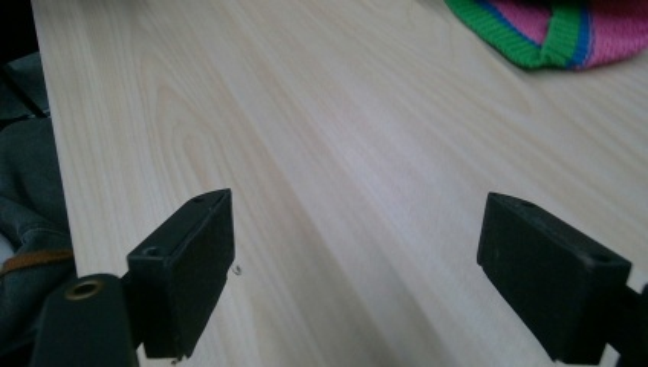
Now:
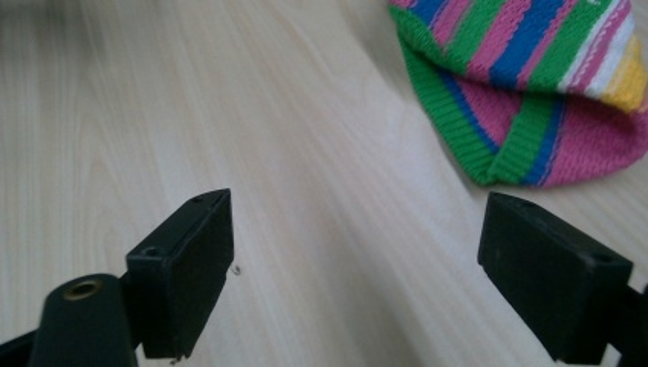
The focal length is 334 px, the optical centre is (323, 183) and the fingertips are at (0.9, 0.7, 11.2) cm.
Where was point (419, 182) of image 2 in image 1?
[476, 77]
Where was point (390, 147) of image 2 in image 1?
[443, 54]
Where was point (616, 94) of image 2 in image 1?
out of view
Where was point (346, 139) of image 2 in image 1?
[402, 52]
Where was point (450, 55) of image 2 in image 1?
out of view
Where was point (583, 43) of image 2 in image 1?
out of view
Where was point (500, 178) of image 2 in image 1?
[550, 60]
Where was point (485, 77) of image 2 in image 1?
out of view
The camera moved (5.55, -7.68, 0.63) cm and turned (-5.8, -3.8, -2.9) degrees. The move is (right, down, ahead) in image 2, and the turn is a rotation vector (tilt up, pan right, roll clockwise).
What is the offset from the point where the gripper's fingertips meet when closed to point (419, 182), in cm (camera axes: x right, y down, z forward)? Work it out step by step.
Match in image 1: (476, 77)
Lens distortion: small
Corrected for the turn = (476, 77) rotated by (5.8, 3.8, 2.9) degrees = (517, 43)
Shift in y = 43 - 182 = -139 px
Pixels from centre = 43 - 183 = -140 px
Depth = (focal length * move down - pixels from centre * move ahead) / shift = (334 * (-7.68) - (-140) * 0.63) / (-139) = (-2565.12 - (-88.2)) / (-139) = -2476.92 / (-139) = 17.8 cm
Right of the camera = (x - centre x) * depth / focal length = (419 - 323) * 17.8 / 334 = 5.1 cm
Down from the camera = (y - centre y) * depth / focal length = (182 - 183) * 17.8 / 334 = -0.1 cm
From the fingertips = (right, down, depth) - fingertips = (5.1, -0.1, 17.8) - (0.9, 0.7, 11.2) = (4.2, -0.8, 6.6) cm
Between the fingers? no
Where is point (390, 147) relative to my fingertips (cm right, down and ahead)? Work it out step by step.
Match in image 1: (443, 54)
Lens distortion: small
Corrected for the turn = (443, 54) rotated by (5.8, 3.8, 2.9) degrees = (483, 17)
Shift in y = 17 - 147 = -130 px
Pixels from centre = 17 - 183 = -166 px
Depth = (focal length * move down - pixels from centre * move ahead) / shift = (334 * (-7.68) - (-166) * 0.63) / (-130) = (-2565.12 - (-104.58)) / (-130) = -2460.54 / (-130) = 18.9 cm
Right of the camera = (x - centre x) * depth / focal length = (390 - 323) * 18.9 / 334 = 3.8 cm
Down from the camera = (y - centre y) * depth / focal length = (147 - 183) * 18.9 / 334 = -2.0 cm
From the fingertips = (right, down, depth) - fingertips = (3.8, -2.0, 18.9) - (0.9, 0.7, 11.2) = (2.9, -2.7, 7.7) cm
Between the fingers? no
